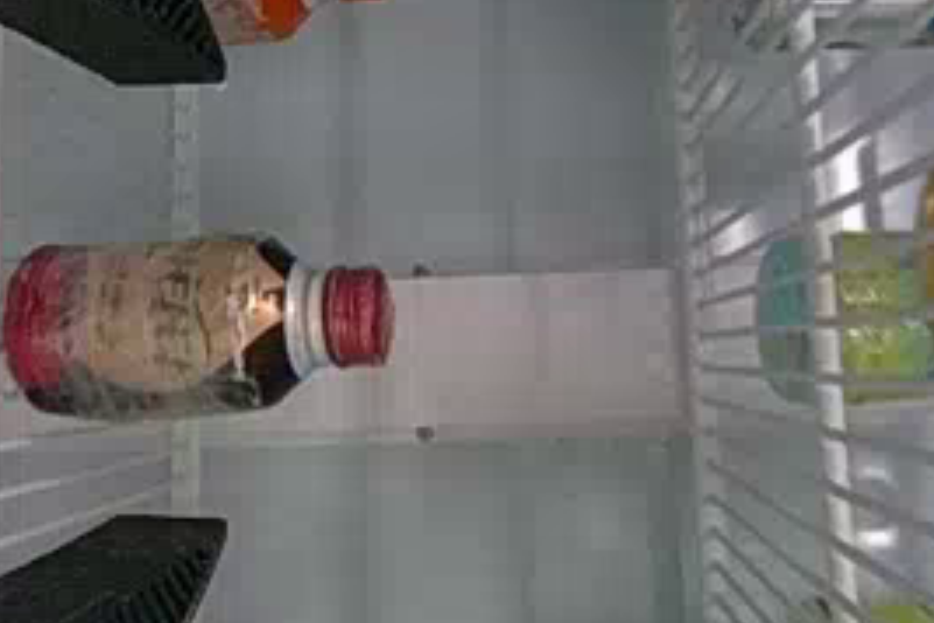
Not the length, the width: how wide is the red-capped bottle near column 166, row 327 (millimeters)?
62 mm
